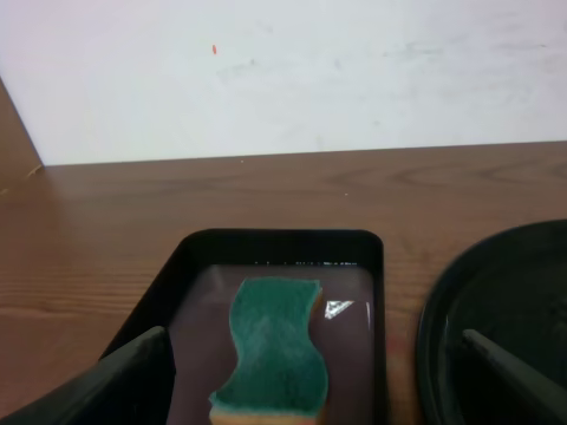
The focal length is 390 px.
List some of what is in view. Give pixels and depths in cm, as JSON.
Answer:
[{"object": "green sponge", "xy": [275, 347], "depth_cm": 26.5}]

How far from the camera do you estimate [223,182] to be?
0.568 metres

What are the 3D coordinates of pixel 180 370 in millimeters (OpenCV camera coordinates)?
(-77, 118, 292)

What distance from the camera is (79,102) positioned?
2.107ft

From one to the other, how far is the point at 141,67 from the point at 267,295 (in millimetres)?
449

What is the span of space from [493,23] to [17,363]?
630mm

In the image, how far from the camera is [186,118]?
2.044 ft

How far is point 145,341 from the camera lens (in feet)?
0.300

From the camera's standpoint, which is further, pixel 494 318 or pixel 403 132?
pixel 403 132

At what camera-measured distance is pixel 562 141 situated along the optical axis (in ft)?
1.792

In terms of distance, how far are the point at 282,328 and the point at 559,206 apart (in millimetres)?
350

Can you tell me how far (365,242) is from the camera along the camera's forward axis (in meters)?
0.345

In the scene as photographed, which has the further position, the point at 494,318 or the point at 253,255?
the point at 253,255

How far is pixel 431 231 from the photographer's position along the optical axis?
1.312 feet

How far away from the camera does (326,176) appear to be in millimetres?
541

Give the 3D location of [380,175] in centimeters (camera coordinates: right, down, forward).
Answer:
(13.6, -5.1, 52.3)

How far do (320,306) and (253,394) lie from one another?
0.356 ft

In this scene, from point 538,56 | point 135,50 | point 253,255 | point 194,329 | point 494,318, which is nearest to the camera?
point 494,318
